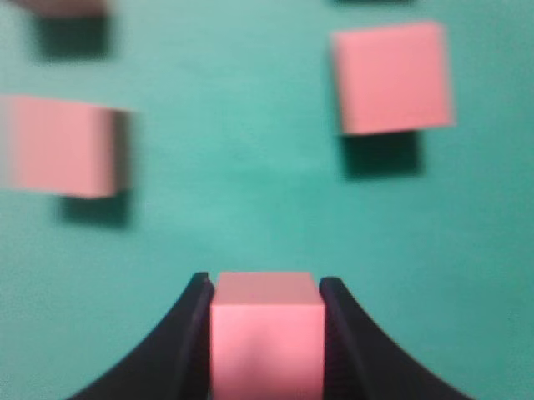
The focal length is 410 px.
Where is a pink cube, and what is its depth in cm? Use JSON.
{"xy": [267, 333], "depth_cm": 10.7}
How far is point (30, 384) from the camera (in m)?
0.18
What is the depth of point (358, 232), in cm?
16.3
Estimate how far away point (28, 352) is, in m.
0.18
